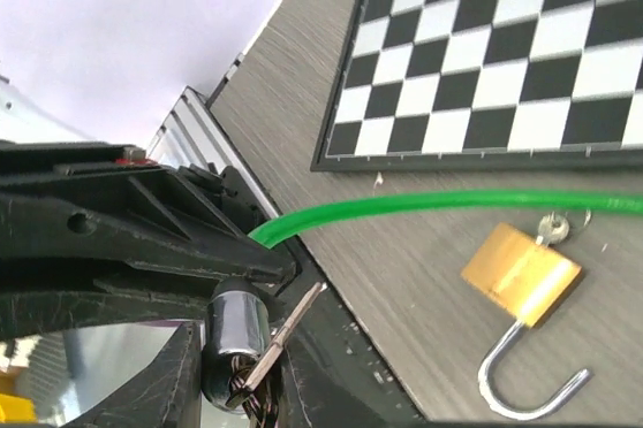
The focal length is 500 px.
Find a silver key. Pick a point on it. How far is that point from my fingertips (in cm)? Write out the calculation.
Where the fingertips would meet: at (242, 334), depth ≈ 14.9 cm
Silver key: at (553, 224), depth ≈ 34.6 cm
Ahead = object depth − fingertip depth = 34.6 − 14.9 = 19.7 cm
Right of the fingertips ≈ 21.4 cm
Down from the fingertips ≈ -5.4 cm
Straight-line distance = √(ahead² + right² + down²) = √(19.7² + 21.4² + (-5.4)²) = 29.6 cm
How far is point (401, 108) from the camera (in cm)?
44.3
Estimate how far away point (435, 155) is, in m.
0.408
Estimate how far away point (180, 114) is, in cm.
75.8
